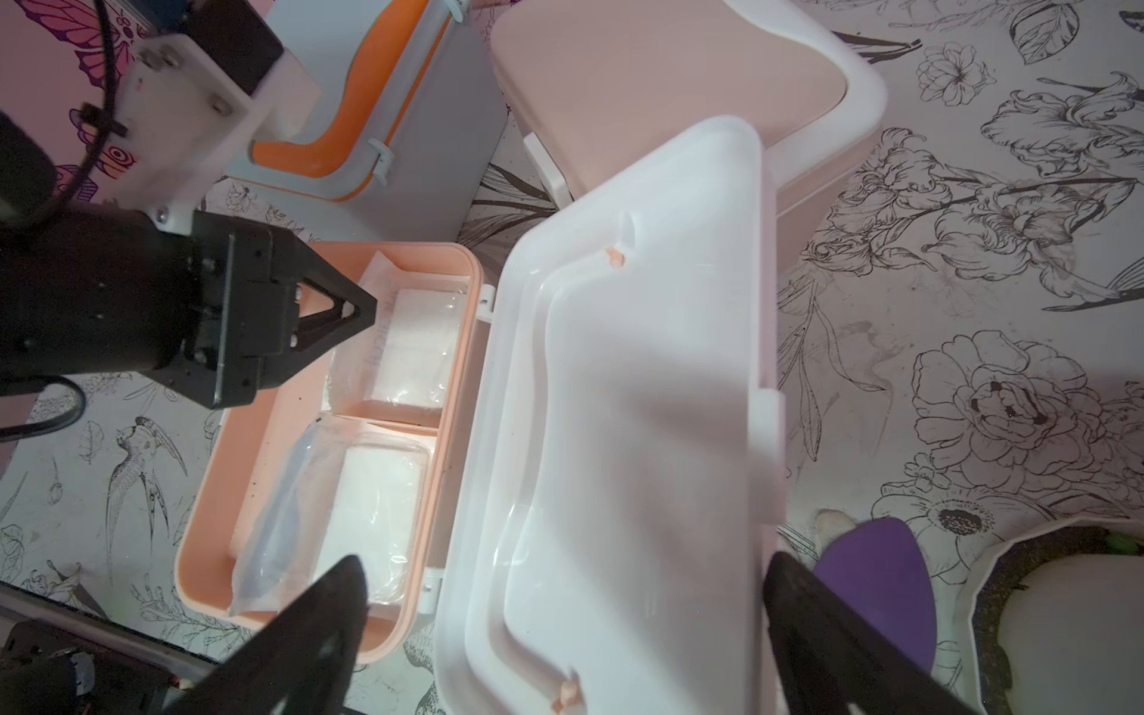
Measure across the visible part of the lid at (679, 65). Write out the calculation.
True size ≈ 16.9 cm
Edges: (513, 108), (805, 33)
Size in the image = √((805 - 513)² + (108 - 33)²) = 301 px
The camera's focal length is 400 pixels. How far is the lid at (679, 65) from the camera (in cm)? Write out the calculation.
Distance = focal length × true size / size in the image = 400 × 16.9 / 301 = 22.5 cm
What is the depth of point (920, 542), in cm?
26.6
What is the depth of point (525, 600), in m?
0.191
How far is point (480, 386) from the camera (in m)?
0.239
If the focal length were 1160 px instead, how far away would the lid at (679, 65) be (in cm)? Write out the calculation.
Distance = focal length × true size / size in the image = 1160 × 16.9 / 301 = 65.1 cm
